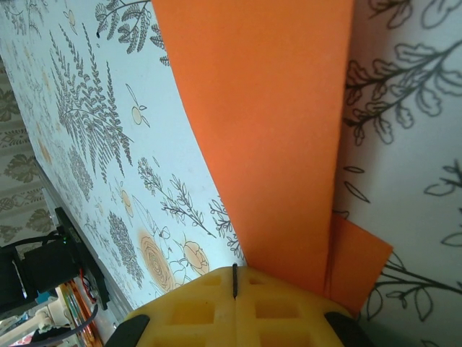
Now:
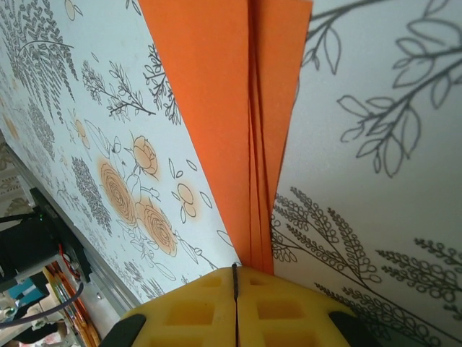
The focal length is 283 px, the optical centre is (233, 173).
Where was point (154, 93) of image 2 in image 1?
[217, 223]
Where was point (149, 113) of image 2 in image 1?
[209, 233]
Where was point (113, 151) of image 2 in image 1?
[160, 235]
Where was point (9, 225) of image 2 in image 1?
[32, 247]
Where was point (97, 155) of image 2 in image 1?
[140, 227]
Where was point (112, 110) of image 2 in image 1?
[166, 207]
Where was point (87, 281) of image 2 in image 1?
[104, 309]
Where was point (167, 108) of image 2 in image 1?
[230, 241]
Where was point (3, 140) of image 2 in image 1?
[33, 155]
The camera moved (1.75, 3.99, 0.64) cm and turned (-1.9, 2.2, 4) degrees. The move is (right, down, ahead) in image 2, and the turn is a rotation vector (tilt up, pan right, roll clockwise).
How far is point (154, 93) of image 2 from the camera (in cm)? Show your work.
In image 1: (217, 223)
Lens distortion: small
Without the rotation = (217, 223) rotated by (1.9, -2.2, -4) degrees = (209, 215)
Disparity in y = 215 − 93 = 122 px
Pixels from centre = 215 − 173 = 42 px
Depth = (focal length × move down − pixels from centre × move ahead) ÷ disparity = (283 × 3.99 − 42 × 0.64) ÷ 122 = (1129.17 − 26.88) ÷ 122 = 1102.29 ÷ 122 = 9.0 cm
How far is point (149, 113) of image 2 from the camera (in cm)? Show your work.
In image 1: (209, 233)
Lens distortion: small
Without the rotation = (209, 233) rotated by (1.9, -2.2, -4) degrees = (202, 225)
Disparity in y = 225 − 113 = 112 px
Pixels from centre = 225 − 173 = 52 px
Depth = (focal length × move down − pixels from centre × move ahead) ÷ disparity = (283 × 3.99 − 52 × 0.64) ÷ 112 = (1129.17 − 33.28) ÷ 112 = 1095.89 ÷ 112 = 9.8 cm
